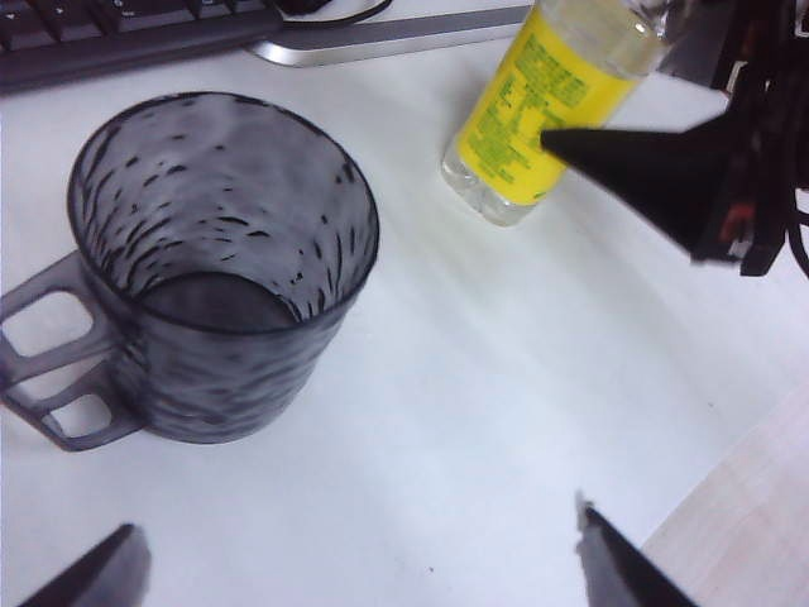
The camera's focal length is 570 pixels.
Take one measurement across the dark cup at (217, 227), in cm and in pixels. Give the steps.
Real size ~ 12.6 cm
Edges: (99, 447), (281, 108)
Apparent size = sqrt((281 - 99)**2 + (447 - 108)**2) = 385 px
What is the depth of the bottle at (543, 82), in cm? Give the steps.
Real size ~ 5.0 cm
Edges: (507, 52), (593, 125)
Apparent size = sqrt((593 - 507)**2 + (125 - 52)**2) = 113 px
Depth = focal length * real size / apparent size = 570 * 5.0 / 113 = 25.2 cm
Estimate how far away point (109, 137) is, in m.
0.153
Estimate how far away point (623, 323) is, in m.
0.316
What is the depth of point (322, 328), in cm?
15.0
